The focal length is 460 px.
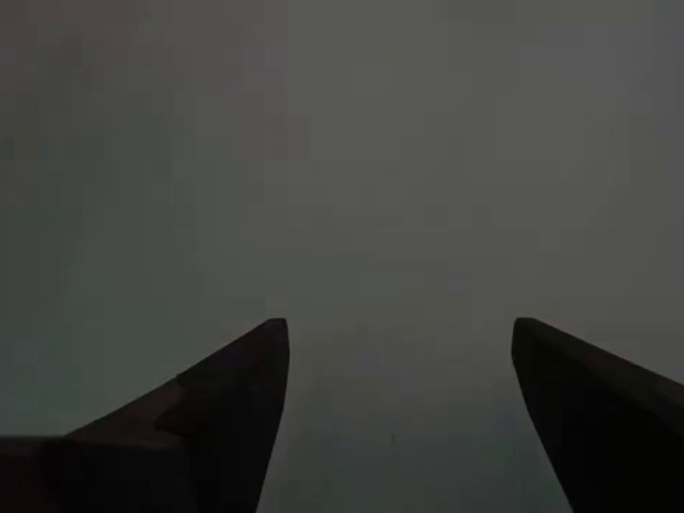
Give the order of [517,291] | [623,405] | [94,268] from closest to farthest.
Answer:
[623,405] → [517,291] → [94,268]

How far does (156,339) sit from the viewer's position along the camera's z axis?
14.9cm

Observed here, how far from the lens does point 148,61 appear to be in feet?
0.704

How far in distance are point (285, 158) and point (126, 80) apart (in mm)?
93

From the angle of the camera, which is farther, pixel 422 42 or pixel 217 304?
pixel 422 42

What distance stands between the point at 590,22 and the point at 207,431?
21.4 centimetres

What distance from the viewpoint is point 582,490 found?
7.7 centimetres

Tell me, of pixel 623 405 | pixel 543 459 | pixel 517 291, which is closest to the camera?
pixel 623 405

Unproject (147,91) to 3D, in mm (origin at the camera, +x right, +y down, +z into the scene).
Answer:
(-85, -72, 205)

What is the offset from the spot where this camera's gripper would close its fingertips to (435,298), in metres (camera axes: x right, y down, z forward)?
(0.015, -0.007, 0.034)

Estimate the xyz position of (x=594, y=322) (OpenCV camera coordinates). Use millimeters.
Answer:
(74, 19, 132)

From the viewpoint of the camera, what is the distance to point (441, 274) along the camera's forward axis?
5.74 inches

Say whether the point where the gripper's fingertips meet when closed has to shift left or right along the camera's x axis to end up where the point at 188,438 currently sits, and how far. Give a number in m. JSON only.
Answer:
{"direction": "left", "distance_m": 0.034}

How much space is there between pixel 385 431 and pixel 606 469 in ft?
0.213

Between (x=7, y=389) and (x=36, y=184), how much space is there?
0.083 meters

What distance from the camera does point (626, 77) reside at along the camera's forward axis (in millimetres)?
173

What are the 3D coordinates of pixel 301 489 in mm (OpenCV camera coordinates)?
(-11, 62, 123)

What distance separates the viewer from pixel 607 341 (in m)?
0.129

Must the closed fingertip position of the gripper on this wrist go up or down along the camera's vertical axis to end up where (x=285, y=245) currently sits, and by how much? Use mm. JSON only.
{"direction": "up", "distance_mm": 24}

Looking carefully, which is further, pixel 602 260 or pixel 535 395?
pixel 602 260

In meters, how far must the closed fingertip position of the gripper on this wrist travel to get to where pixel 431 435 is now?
0.034

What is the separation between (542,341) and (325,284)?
76mm

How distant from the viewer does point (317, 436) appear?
0.128m

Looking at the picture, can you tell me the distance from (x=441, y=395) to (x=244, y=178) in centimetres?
10.5

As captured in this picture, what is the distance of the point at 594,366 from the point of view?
7.6cm

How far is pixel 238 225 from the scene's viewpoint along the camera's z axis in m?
0.165

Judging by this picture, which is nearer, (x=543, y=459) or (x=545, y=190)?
(x=543, y=459)
